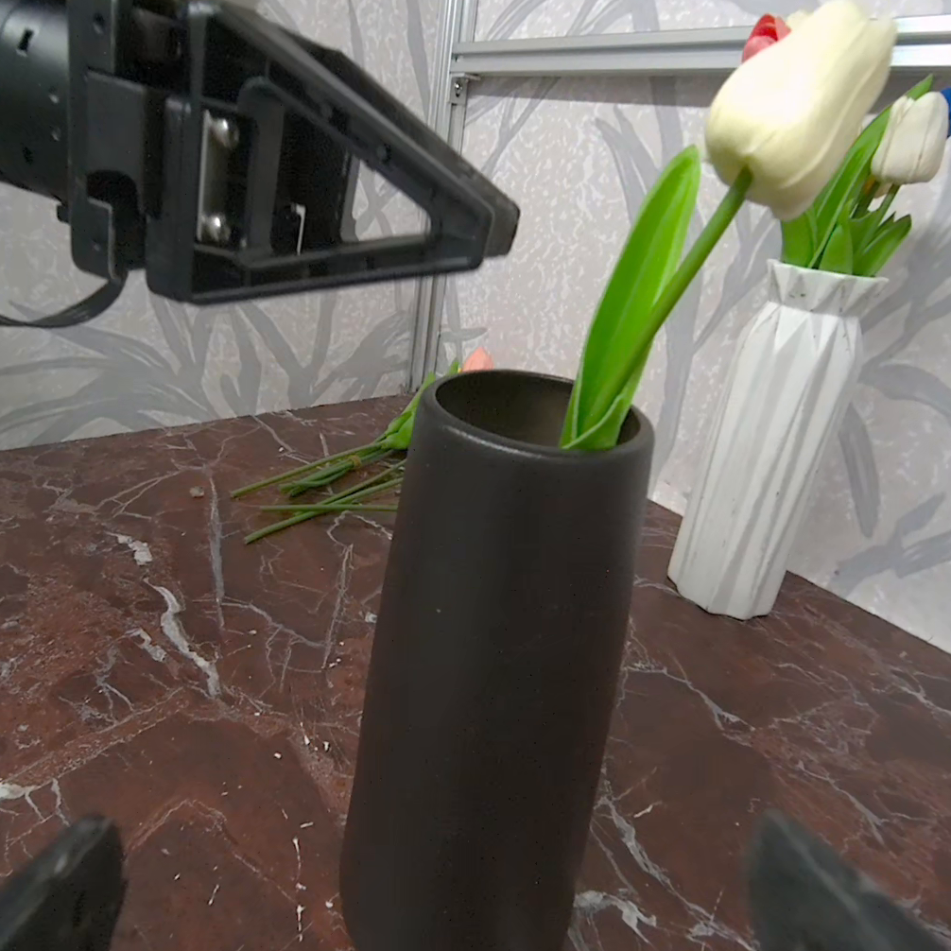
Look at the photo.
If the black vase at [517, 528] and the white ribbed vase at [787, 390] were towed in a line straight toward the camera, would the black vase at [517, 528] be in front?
yes

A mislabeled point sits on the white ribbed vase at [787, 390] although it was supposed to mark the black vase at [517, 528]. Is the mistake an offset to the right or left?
right

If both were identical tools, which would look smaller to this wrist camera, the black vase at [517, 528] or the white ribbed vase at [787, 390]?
the white ribbed vase

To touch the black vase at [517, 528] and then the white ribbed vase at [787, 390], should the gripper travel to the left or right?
right

